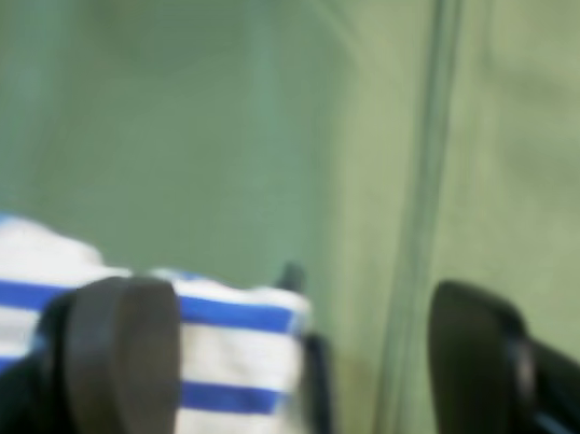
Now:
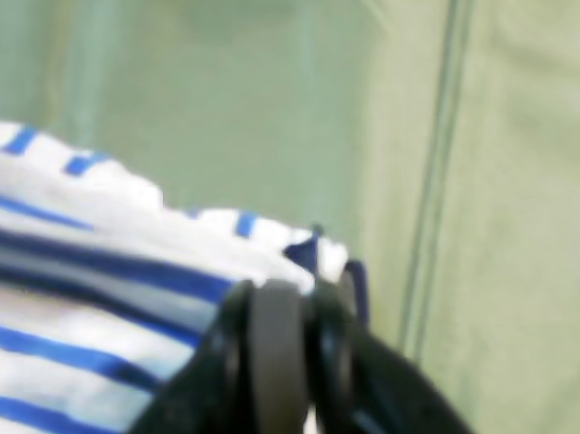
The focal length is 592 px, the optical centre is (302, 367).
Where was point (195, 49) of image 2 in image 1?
[136, 85]
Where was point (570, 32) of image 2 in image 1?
[576, 55]
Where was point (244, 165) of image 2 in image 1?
[192, 221]
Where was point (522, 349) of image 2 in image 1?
out of view
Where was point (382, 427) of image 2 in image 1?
on the gripper
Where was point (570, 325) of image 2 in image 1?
out of view
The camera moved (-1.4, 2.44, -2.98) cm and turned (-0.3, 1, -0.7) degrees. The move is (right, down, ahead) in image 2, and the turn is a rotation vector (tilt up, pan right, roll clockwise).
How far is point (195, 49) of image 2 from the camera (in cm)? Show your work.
Same point in image 1: (136, 85)
Lens distortion: small
Without the rotation = (136, 85) rotated by (0.3, -1, 0.7) degrees = (128, 78)
Parallax in x = 128 - 195 = -67 px
Pixels from centre = 128 - 302 = -174 px
Depth = (focal length * move right - pixels from centre * move ahead) / parallax = (592 * (-1.4) - (-174) * (-2.98)) / (-67) = (-828.8 - 518.52) / (-67) = -1347.32 / (-67) = 20.1 cm
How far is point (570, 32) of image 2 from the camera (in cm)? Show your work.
Same point in image 1: (576, 55)
Lens distortion: small
Without the rotation = (576, 55) rotated by (0.3, -1, 0.7) degrees = (568, 57)
Parallax in y = 57 - 32 = 25 px
Pixels from centre = 57 - 367 = -310 px
Depth = (focal length * move down - pixels from centre * move ahead) / parallax = (592 * 2.44 - (-310) * (-2.98)) / 25 = (1444.48 - 923.8) / 25 = 520.68 / 25 = 20.8 cm
